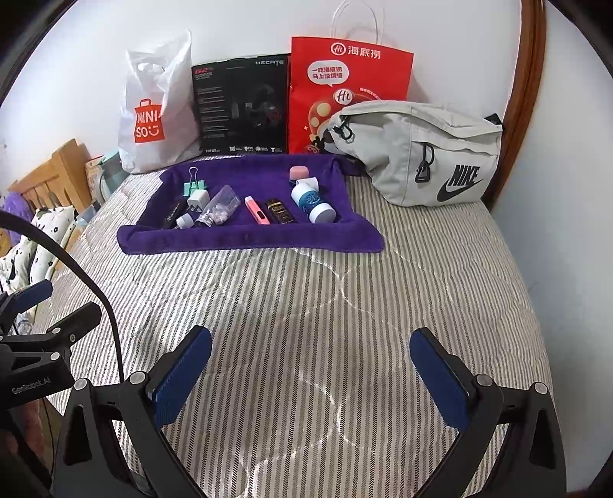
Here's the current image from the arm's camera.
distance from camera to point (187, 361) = 0.081 meters.
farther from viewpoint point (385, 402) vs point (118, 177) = Point (118, 177).
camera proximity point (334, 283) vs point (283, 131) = Point (334, 283).
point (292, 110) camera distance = 0.399 meters.
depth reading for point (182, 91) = 0.345 meters.
